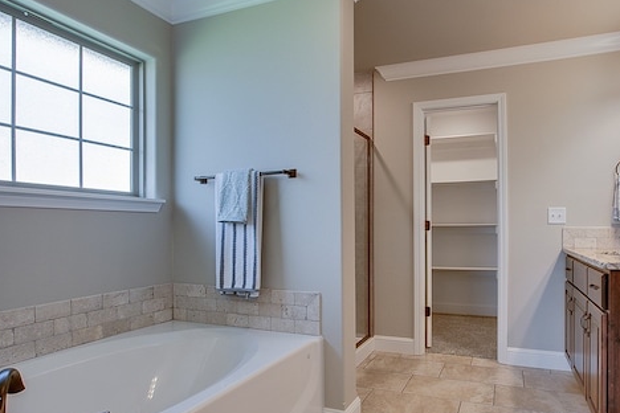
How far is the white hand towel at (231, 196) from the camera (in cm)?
199.2
